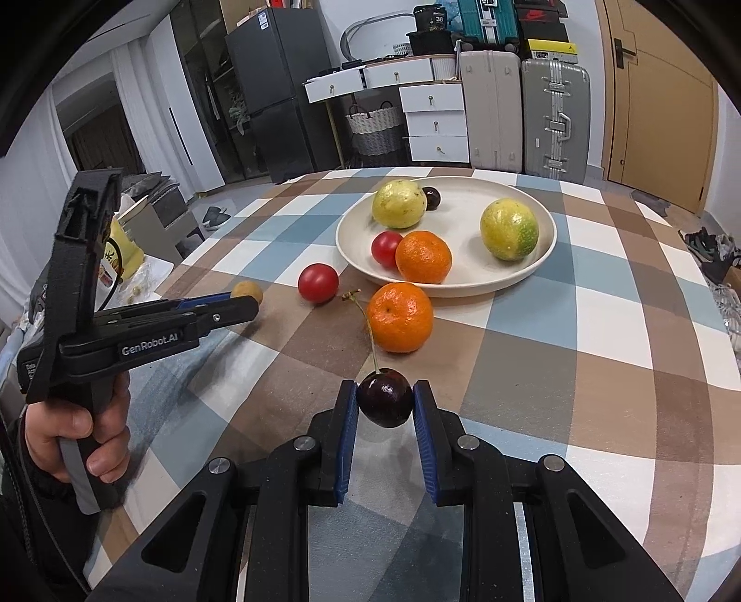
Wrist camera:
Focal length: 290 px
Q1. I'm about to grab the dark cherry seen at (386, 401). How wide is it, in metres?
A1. Close to 0.025 m.

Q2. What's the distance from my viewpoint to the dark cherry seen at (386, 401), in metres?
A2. 0.109 m.

